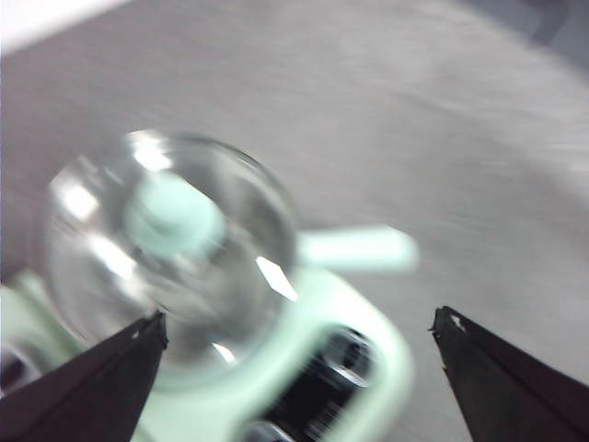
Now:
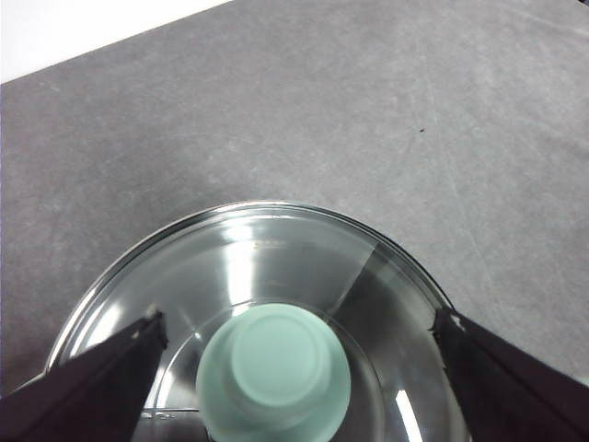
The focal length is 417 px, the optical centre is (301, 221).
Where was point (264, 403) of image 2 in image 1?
[163, 217]
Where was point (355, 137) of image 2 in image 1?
[250, 100]
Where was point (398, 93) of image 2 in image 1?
[283, 64]
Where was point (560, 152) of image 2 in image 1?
[406, 104]
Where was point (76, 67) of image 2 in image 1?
[6, 55]
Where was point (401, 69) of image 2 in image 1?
[285, 45]
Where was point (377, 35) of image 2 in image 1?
[265, 17]
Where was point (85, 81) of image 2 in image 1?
[15, 66]
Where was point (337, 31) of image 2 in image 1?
[231, 15]
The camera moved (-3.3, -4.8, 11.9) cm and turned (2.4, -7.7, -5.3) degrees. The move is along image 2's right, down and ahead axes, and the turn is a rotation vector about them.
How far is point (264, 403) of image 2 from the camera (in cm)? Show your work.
Match in image 1: (163, 217)
Lens distortion: small
With the camera's turn undone = (163, 217) rotated by (-2.4, 7.7, 5.3) degrees = (223, 225)
Parallax in y = 225 - 403 = -178 px
Pixels from centre = 225 - 221 = 4 px
Depth = (focal length * move down - pixels from centre * move ahead) / parallax = (417 * (-4.8) - 4 * 11.9) / (-178) = (-2001.6 - 47.6) / (-178) = -2049.2 / (-178) = 11.5 cm
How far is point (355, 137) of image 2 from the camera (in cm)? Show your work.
Match in image 1: (250, 100)
Lens distortion: small
With the camera's turn undone = (250, 100) rotated by (-2.4, 7.7, 5.3) degrees = (317, 118)
Parallax in x = 317 - 355 = -38 px
Pixels from centre = 317 - 301 = 16 px
Depth = (focal length * move right - pixels from centre * move ahead) / parallax = (417 * (-3.3) - 16 * 11.9) / (-38) = (-1376.1 - 190.4) / (-38) = -1566.5 / (-38) = 41.2 cm
